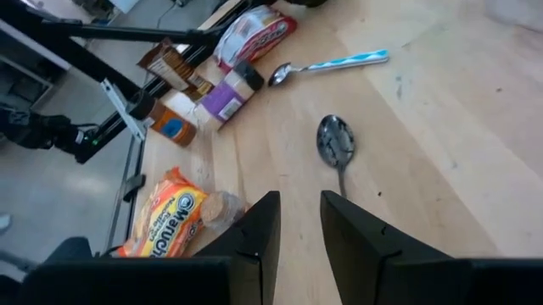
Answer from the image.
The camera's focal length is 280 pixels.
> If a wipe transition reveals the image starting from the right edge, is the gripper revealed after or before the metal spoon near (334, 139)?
After
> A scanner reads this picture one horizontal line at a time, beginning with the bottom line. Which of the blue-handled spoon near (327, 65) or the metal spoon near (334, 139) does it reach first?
The metal spoon
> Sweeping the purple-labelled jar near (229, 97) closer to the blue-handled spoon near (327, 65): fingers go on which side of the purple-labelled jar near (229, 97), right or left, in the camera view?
Left
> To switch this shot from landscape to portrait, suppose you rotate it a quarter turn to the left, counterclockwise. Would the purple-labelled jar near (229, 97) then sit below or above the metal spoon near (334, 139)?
Below
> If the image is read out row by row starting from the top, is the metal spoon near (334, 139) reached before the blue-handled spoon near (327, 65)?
No
